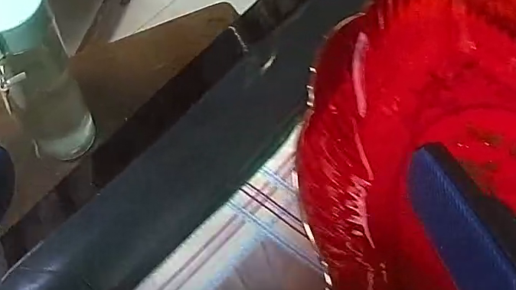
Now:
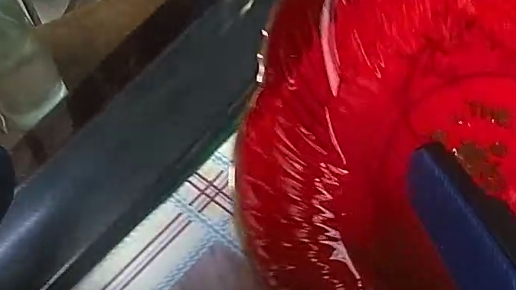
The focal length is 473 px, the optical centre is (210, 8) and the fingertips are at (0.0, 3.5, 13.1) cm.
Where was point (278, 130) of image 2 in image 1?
[322, 144]
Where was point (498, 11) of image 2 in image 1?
[493, 54]
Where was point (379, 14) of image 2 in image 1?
[396, 57]
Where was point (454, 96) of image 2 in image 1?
[455, 124]
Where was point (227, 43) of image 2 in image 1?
[249, 96]
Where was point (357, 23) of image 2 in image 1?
[380, 63]
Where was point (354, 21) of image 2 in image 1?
[377, 62]
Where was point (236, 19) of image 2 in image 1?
[257, 75]
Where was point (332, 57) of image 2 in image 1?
[361, 90]
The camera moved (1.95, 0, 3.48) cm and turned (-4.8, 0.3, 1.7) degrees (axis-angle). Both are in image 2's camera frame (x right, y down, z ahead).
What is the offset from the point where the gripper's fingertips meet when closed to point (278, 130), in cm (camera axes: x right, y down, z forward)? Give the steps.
Match in image 1: (322, 144)
Lens distortion: too large to triangulate
Depth ~ 12.3 cm
Right of the camera = (x - centre x) * depth / focal length = (278 - 210) * 12.3 / 473 = 1.8 cm
Down from the camera = (y - centre y) * depth / focal length = (130 - 8) * 12.3 / 473 = 3.2 cm
Offset = (right, down, depth) - fingertips = (1.8, 3.2, 12.3) - (0.0, 3.5, 13.1) = (1.8, -0.3, -0.8) cm
Would the fingertips close on that exact spot? yes
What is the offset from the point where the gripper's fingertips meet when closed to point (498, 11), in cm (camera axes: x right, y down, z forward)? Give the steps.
Match in image 1: (493, 54)
Lens distortion: too large to triangulate
Depth ~ 17.6 cm
Right of the camera ~ 12.3 cm
Down from the camera ~ 0.1 cm
Offset = (right, down, depth) - fingertips = (12.3, 0.1, 17.6) - (0.0, 3.5, 13.1) = (12.3, -3.4, 4.5) cm
Would the fingertips close on that exact spot? no
